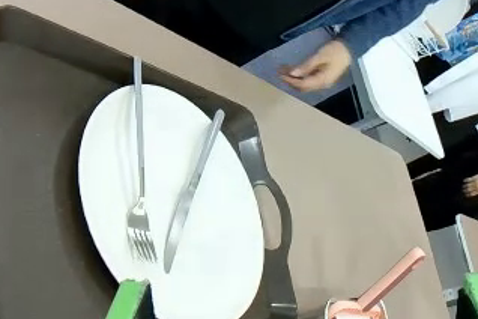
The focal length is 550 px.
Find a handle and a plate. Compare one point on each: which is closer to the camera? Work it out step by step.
Handle: pixel (415, 255), depth ≈ 66.4 cm
Plate: pixel (208, 289), depth ≈ 52.2 cm
Compare the depths: 52.2 < 66.4
Answer: plate
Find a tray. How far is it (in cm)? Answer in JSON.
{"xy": [48, 288], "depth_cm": 38.3}
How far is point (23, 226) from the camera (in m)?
0.384
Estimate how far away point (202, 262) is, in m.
0.535
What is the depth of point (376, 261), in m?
0.938
